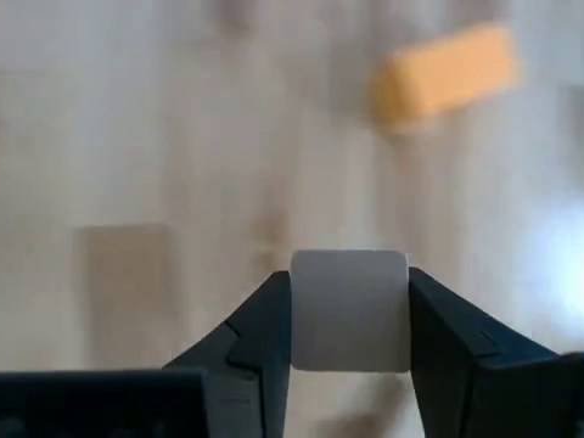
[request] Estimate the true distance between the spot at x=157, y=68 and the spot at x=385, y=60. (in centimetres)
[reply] 11.3 cm.
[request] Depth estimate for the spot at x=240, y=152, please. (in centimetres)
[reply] 18.6 cm.
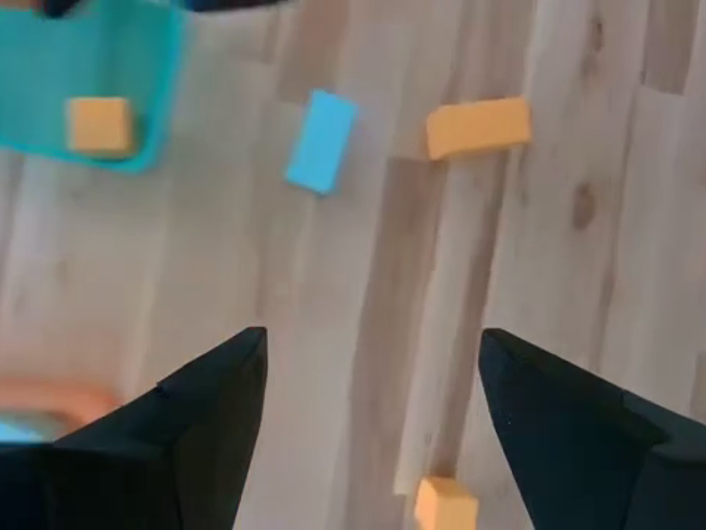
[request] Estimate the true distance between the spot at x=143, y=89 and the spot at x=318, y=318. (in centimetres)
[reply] 18.4 cm.
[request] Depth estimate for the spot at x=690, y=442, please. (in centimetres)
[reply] 6.2 cm.
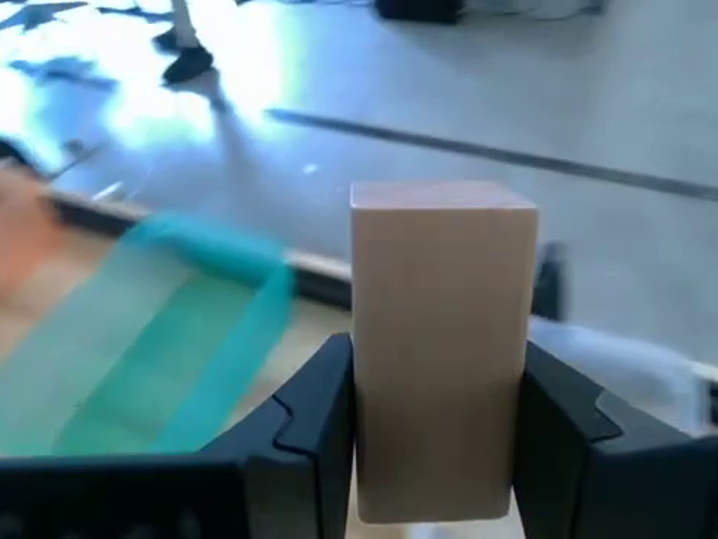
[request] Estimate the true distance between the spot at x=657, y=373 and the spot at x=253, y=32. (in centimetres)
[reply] 304.1 cm.
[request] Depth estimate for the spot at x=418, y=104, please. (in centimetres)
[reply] 225.0 cm.
